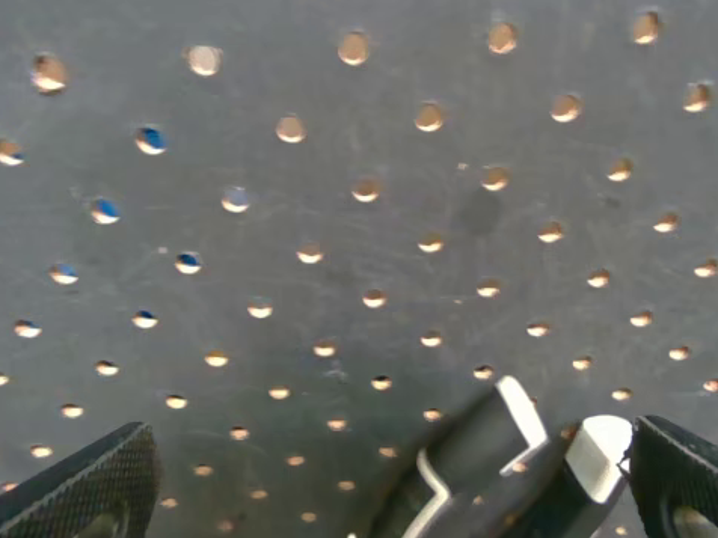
So how far away from us is the spot at [486, 207] in this picture?
A: 5.7 centimetres
B: 3.1 centimetres
C: 10.3 centimetres
D: 18.6 centimetres
Answer: C: 10.3 centimetres
From where this photo was taken, how far away is the spot at [638, 91]?
A: 9.1 centimetres
B: 16.5 centimetres
Answer: A: 9.1 centimetres
the depth at the spot at [141, 124]?
A: 9.2 centimetres
B: 2.2 centimetres
C: 4.5 centimetres
Answer: A: 9.2 centimetres
How far does the spot at [222, 267] lie from the point of view of this shot?
A: 10.7 centimetres
B: 16.3 centimetres
Answer: A: 10.7 centimetres
Which object, the spot at [273, 507] or the spot at [521, 377], has more distance to the camera?
A: the spot at [521, 377]
B: the spot at [273, 507]
Answer: B: the spot at [273, 507]
